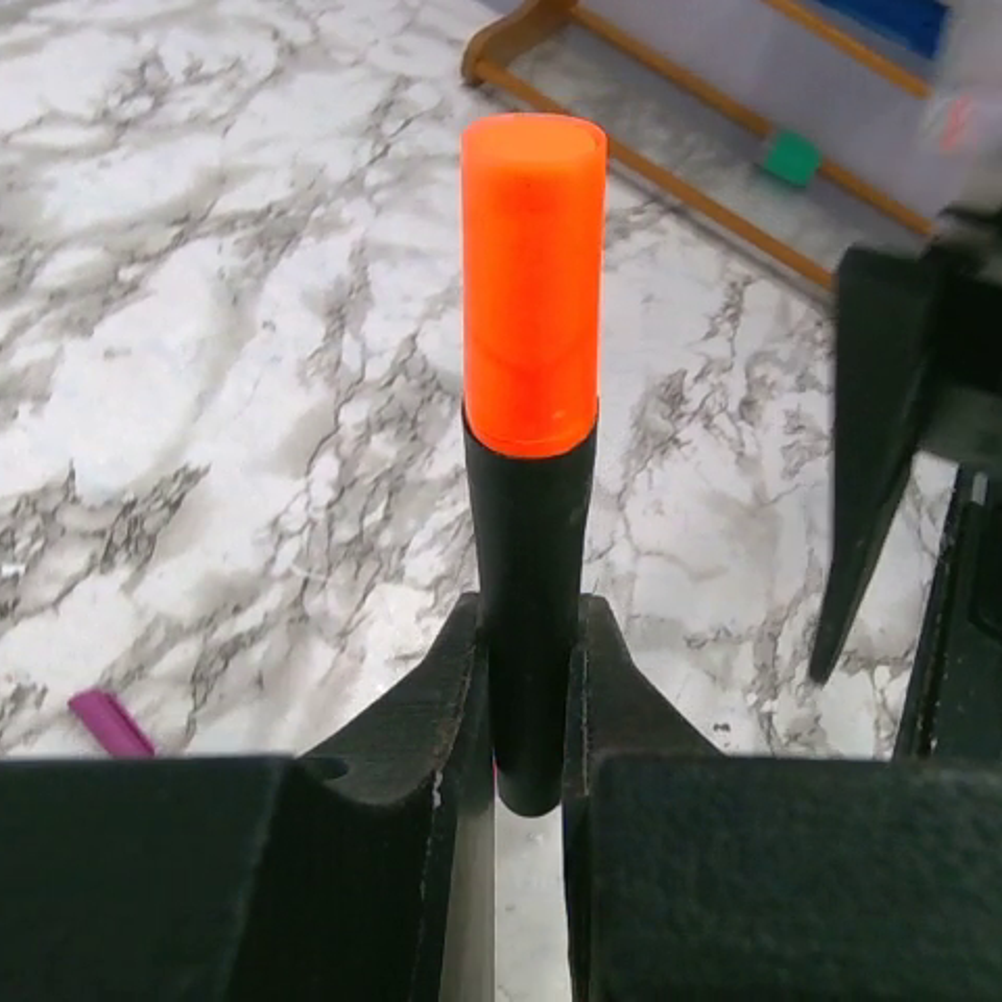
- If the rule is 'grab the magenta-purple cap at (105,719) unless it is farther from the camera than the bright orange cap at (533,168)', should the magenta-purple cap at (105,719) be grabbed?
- no
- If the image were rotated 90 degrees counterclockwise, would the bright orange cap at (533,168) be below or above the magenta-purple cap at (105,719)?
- above
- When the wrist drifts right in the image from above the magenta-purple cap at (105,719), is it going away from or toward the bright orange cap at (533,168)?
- toward
